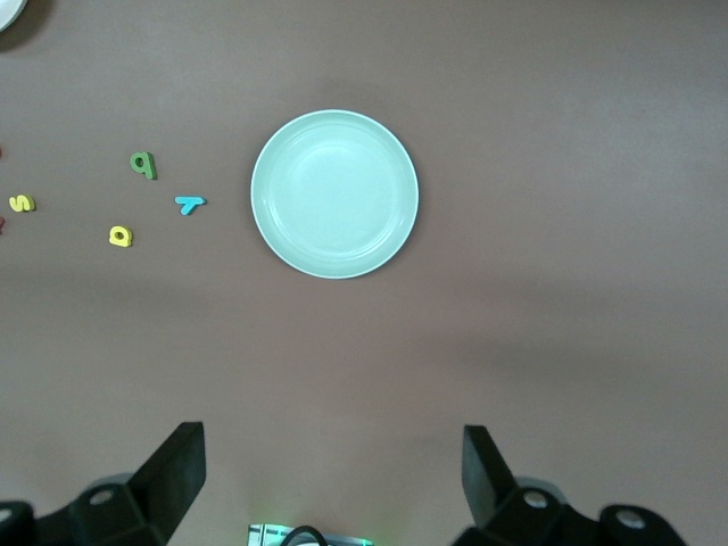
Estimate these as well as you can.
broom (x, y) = not in this picture
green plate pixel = (333, 192)
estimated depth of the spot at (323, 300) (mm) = 581
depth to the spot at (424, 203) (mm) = 545
